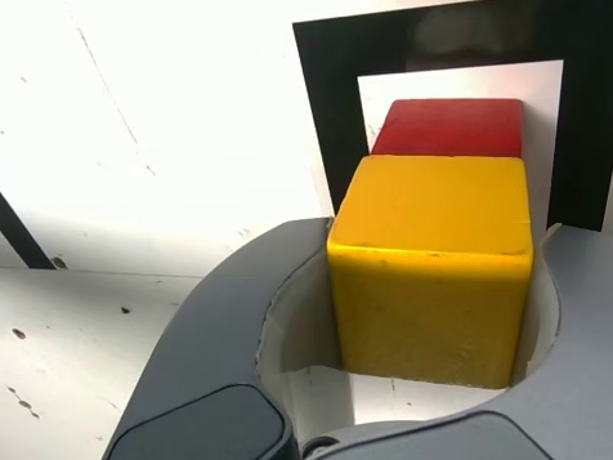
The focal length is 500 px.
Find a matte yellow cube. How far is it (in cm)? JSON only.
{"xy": [430, 240], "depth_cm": 9.8}
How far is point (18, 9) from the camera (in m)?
0.18
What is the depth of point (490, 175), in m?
0.11
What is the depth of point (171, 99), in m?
0.18
